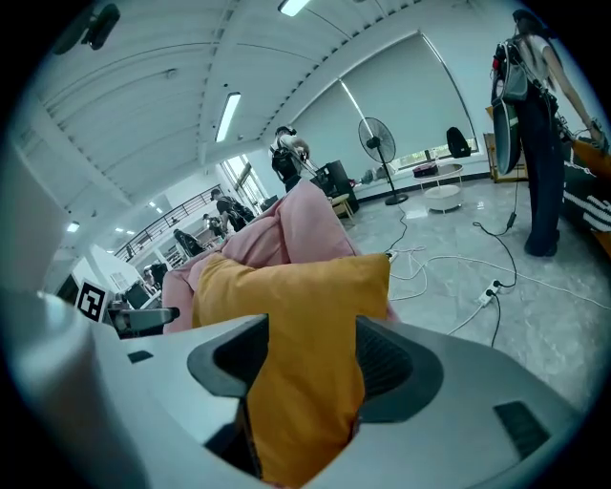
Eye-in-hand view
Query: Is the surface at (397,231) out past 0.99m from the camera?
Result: Yep
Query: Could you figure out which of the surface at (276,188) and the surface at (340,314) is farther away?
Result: The surface at (276,188)
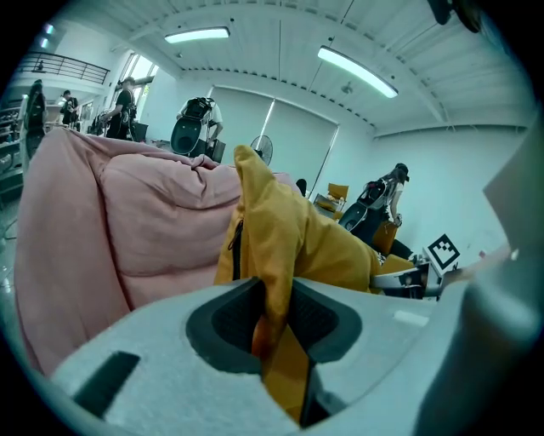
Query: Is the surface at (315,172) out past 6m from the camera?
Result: Nope
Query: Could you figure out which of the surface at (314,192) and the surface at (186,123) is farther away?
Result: The surface at (314,192)
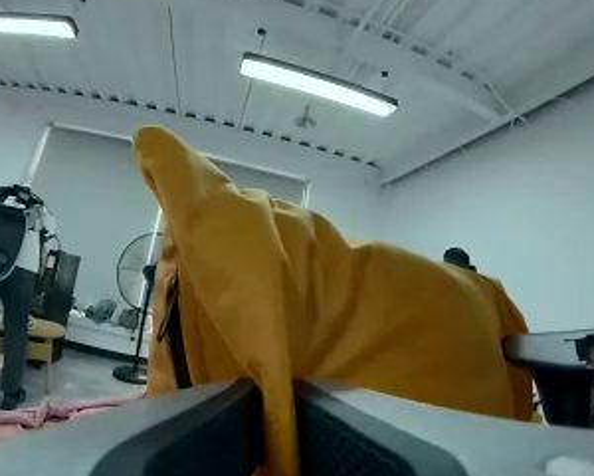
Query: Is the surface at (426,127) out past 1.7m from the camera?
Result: Yep
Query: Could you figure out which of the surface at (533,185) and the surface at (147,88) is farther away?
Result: The surface at (147,88)
